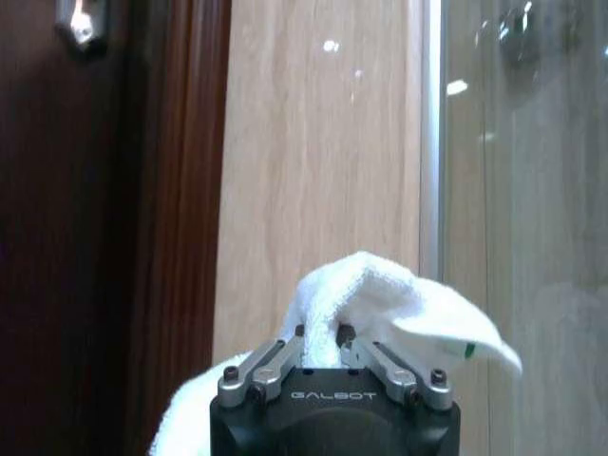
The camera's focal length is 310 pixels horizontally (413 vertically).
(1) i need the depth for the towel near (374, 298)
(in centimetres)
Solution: About 21.6 centimetres.
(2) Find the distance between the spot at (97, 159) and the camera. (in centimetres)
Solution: About 34.3 centimetres.
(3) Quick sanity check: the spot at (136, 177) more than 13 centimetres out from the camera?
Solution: Yes.
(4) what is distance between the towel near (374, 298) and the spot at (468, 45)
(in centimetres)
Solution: About 65.3 centimetres.
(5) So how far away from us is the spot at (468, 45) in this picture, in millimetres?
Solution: About 677 millimetres.
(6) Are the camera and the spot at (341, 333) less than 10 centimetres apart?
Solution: No.
